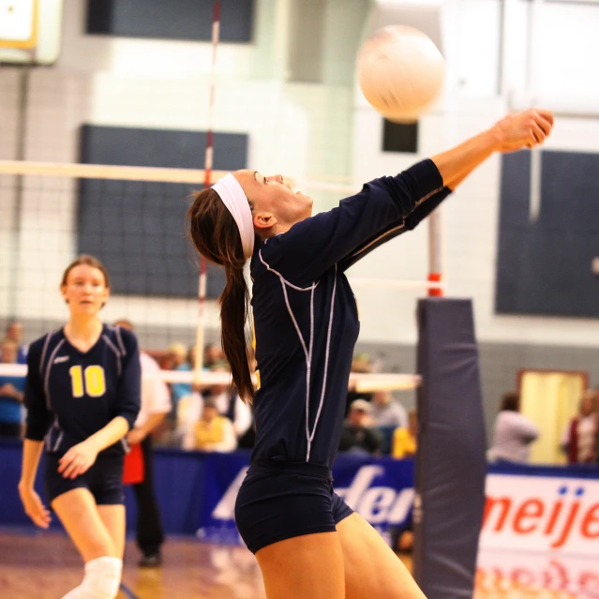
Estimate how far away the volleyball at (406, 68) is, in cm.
515.8
